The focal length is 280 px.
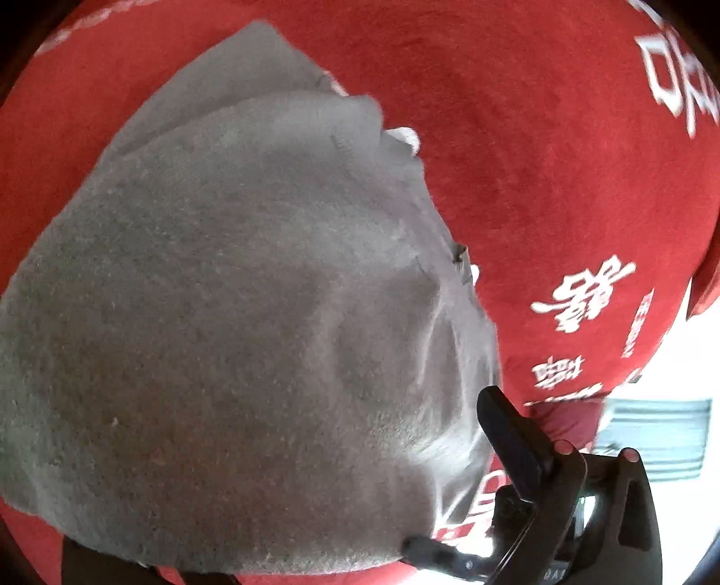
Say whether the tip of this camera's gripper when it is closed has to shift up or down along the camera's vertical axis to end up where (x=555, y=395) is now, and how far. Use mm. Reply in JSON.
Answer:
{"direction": "down", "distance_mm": 277}

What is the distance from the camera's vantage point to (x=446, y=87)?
163 mm

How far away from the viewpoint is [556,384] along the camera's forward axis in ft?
2.223

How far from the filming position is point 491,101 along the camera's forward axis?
160mm

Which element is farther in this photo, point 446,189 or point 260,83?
point 446,189

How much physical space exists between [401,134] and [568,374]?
2.514 feet

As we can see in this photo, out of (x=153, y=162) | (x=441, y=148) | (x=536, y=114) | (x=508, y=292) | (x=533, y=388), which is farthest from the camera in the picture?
(x=533, y=388)

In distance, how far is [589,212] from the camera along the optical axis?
0.706 feet

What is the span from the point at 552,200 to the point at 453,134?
125 millimetres

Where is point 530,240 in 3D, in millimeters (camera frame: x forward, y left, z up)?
(274, -197, 77)

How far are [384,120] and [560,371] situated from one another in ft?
2.424

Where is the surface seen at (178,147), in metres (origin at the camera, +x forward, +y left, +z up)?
(0.078, 0.072, 0.063)

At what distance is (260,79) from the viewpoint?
0.341 feet

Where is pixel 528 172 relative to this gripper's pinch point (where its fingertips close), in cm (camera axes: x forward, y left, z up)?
(7.4, -15.8, 16.2)

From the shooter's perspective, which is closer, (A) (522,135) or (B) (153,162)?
(B) (153,162)

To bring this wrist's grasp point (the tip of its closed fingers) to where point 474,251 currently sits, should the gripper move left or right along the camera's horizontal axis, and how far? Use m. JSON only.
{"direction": "right", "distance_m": 0.140}

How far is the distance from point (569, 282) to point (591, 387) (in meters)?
0.757

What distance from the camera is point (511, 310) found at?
398mm

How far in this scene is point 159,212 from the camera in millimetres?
74

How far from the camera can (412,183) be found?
0.226m

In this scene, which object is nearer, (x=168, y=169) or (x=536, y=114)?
(x=168, y=169)

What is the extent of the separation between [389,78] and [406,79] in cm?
1.4

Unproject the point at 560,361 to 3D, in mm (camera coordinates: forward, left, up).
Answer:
(544, -489, -133)

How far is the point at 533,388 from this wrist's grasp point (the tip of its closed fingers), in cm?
80.8

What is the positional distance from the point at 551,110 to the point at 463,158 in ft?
0.327

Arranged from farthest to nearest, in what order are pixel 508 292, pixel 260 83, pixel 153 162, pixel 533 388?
pixel 533 388
pixel 508 292
pixel 260 83
pixel 153 162

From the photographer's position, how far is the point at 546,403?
0.831 metres
